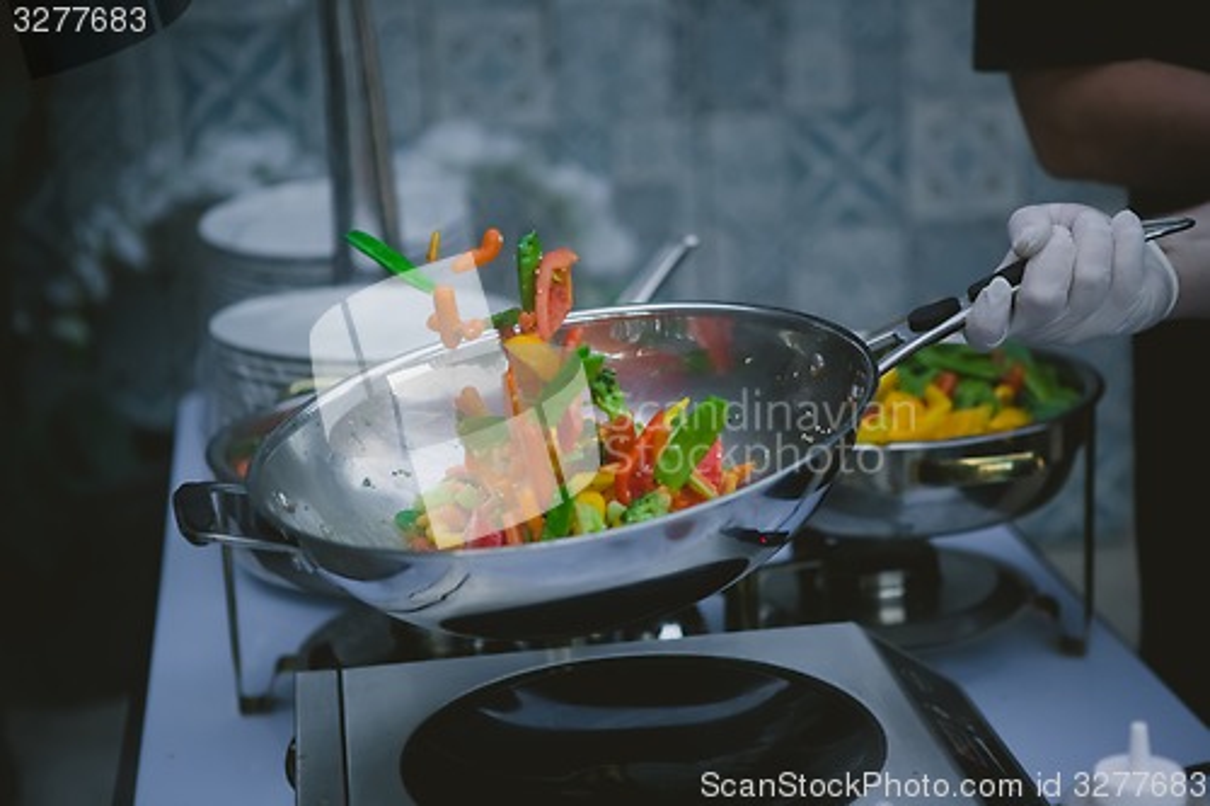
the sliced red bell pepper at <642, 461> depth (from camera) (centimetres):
151.9
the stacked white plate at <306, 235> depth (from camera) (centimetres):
243.8
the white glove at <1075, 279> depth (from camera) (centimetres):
171.7
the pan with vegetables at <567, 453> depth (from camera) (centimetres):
148.2
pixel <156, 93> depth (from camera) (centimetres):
319.1
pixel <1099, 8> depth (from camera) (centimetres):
210.2
